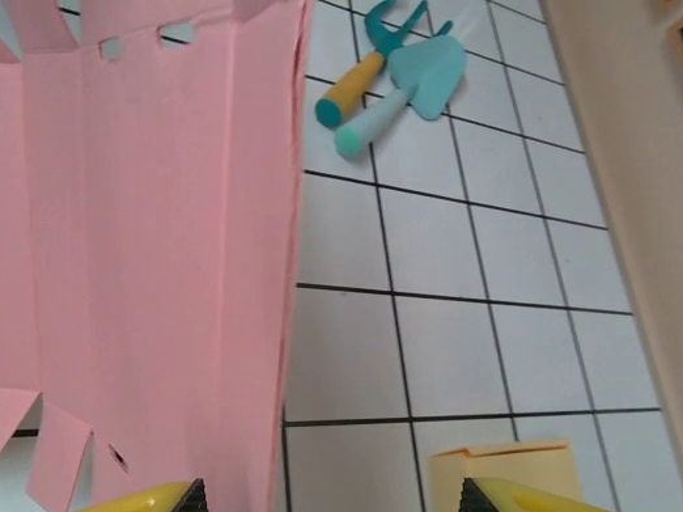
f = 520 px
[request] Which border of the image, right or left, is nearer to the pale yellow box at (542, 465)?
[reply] right
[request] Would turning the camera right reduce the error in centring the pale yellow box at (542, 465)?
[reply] yes
